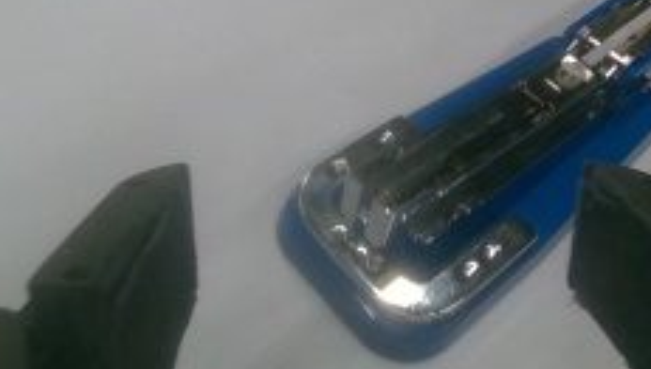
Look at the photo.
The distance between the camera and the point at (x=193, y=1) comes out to twenty-three centimetres.
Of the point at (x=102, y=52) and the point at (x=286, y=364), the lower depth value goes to the point at (x=286, y=364).
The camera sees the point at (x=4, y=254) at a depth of sixteen centimetres.
